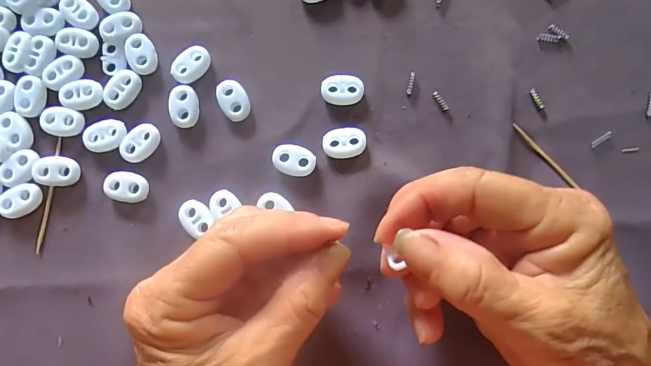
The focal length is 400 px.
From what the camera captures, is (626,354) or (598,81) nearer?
(626,354)

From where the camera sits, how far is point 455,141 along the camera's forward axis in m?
0.214

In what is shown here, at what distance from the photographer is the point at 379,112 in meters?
0.217

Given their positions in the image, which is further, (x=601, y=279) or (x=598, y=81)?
(x=598, y=81)

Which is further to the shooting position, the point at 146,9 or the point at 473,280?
the point at 146,9

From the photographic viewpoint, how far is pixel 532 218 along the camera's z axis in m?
0.145

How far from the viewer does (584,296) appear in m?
0.137

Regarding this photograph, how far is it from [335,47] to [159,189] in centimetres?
12.4

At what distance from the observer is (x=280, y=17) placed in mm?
224

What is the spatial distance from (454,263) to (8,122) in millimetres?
235

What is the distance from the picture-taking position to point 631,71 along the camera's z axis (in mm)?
214

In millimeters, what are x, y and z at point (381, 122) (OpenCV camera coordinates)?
(30, -33, 216)

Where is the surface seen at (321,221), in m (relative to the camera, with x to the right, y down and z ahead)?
(-0.001, 0.015, 0.160)

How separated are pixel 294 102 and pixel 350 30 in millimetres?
51

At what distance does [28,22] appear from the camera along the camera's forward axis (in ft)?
0.720

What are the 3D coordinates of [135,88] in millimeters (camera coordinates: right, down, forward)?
(-103, -51, 219)

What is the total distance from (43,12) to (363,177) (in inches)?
7.76

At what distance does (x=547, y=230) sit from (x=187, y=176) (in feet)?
0.565

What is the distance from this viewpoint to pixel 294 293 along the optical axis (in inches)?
6.03

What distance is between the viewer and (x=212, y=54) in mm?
221

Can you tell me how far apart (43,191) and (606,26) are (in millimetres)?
316
